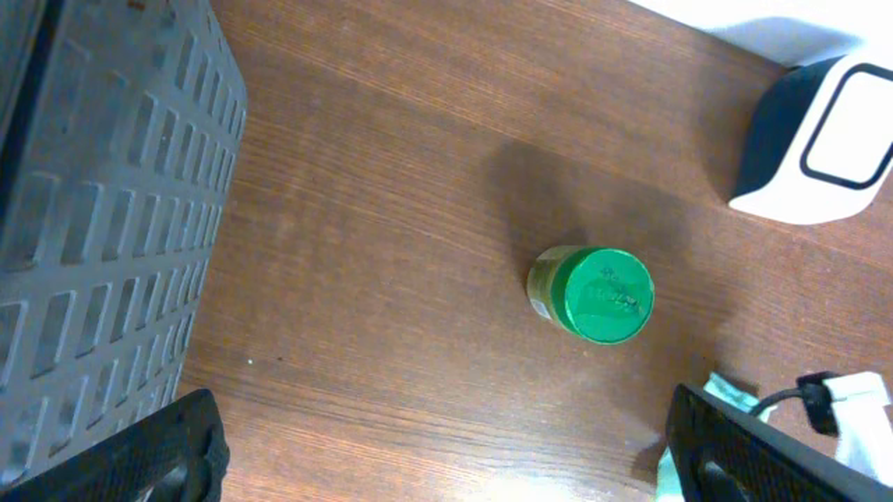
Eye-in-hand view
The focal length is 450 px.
Shift the hand to face the gray basket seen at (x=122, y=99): how much over and up or down? Tell me briefly. Approximately 11.1 cm left and 5.2 cm up.
How far should the end effector advance along its axis to be level with the gray basket? Tell me briefly. Approx. 9.0 cm.
